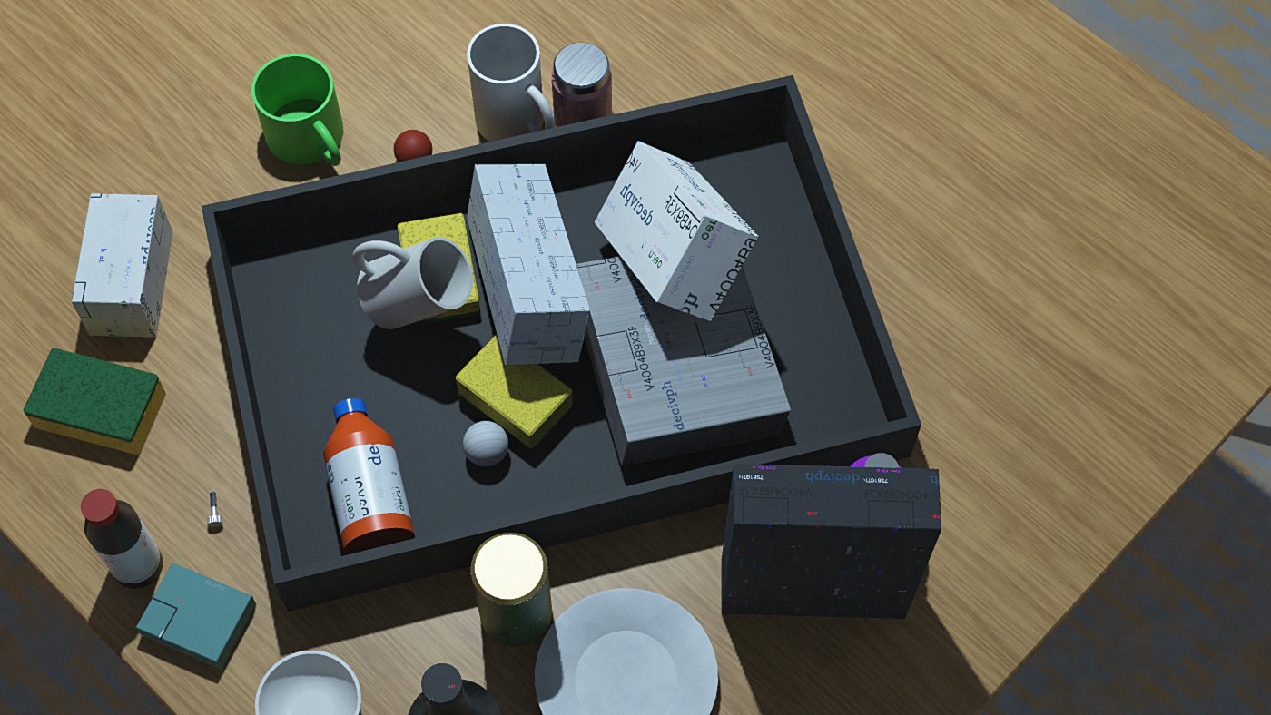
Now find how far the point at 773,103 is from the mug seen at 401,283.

0.44 m.

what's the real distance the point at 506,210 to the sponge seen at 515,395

0.18 m.

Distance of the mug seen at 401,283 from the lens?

1.75 m.

